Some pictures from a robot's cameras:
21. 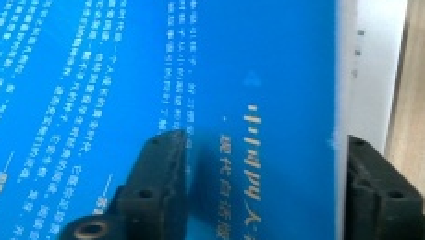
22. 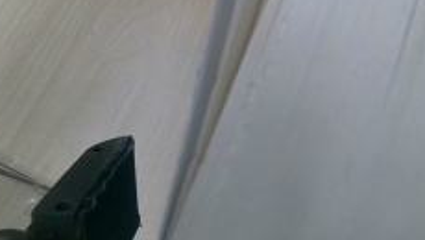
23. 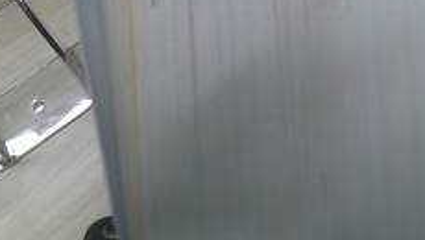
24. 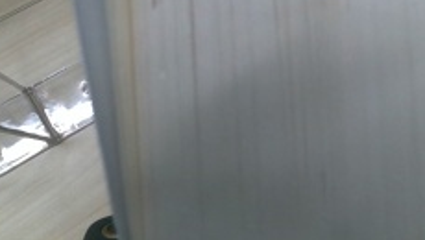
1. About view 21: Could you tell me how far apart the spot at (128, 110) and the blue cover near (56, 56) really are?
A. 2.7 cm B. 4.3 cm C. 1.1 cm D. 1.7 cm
B
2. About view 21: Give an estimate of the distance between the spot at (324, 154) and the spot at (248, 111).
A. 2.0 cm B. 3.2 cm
A
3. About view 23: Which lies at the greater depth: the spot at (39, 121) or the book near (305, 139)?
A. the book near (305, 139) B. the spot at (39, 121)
B
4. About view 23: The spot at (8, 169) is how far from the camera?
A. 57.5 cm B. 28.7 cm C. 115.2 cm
B
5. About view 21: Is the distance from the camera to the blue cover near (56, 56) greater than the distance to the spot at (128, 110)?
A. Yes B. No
A
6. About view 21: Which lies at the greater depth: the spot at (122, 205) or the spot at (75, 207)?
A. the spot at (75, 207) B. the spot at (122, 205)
A
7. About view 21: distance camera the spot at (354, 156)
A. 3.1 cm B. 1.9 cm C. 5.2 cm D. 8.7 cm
D
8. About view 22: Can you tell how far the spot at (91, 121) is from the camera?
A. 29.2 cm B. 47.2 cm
A
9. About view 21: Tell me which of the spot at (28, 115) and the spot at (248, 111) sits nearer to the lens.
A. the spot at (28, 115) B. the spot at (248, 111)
B
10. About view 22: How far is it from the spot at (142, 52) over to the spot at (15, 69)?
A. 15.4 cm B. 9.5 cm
B
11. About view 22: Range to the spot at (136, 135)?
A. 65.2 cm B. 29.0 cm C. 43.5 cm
B
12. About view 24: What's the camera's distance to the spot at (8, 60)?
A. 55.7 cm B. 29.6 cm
B
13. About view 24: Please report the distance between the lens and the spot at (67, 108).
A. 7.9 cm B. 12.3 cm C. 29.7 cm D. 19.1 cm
C
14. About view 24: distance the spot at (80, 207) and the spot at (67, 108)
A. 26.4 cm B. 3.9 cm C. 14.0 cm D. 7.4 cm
D
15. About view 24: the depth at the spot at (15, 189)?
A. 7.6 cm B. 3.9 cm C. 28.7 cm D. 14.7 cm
C
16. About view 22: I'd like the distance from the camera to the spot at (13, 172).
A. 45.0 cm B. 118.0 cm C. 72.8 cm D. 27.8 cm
D
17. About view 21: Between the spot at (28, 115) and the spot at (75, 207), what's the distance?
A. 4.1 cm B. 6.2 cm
A
